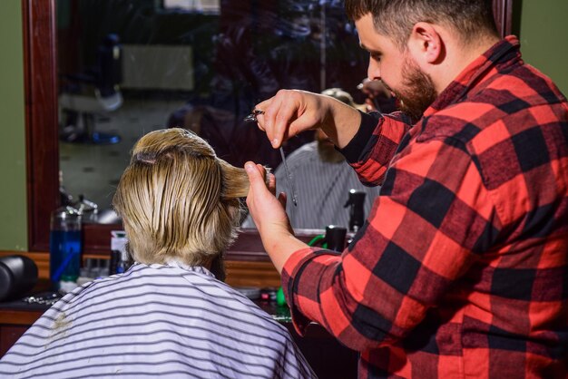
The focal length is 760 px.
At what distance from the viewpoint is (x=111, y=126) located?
12.8 ft

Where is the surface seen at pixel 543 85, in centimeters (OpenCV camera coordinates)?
(43, -17, 126)

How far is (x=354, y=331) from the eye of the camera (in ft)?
3.98

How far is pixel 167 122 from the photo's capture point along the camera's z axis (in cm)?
335

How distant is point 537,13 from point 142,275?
166cm

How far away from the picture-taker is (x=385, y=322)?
119cm

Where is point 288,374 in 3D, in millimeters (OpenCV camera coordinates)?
(12, 436, 1784)

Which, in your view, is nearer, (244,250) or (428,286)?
(428,286)

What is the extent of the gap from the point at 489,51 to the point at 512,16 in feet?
4.65

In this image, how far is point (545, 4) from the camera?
2.57 m

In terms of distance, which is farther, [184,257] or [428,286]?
[184,257]

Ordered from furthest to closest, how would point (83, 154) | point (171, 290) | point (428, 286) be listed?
point (83, 154) → point (171, 290) → point (428, 286)

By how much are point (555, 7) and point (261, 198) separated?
1.63 m

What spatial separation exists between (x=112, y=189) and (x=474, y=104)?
1.75m

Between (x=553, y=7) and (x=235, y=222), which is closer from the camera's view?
(x=235, y=222)

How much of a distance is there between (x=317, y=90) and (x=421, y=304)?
1956mm

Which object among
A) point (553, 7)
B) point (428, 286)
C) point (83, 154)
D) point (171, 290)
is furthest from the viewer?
point (83, 154)

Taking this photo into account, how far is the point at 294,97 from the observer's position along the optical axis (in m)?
1.58

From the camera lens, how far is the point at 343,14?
2.94 metres

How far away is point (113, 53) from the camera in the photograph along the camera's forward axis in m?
3.54

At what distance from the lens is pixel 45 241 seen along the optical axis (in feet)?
9.47

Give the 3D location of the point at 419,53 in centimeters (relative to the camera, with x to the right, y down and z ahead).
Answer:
(23, -23, 127)

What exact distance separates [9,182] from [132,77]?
89 cm
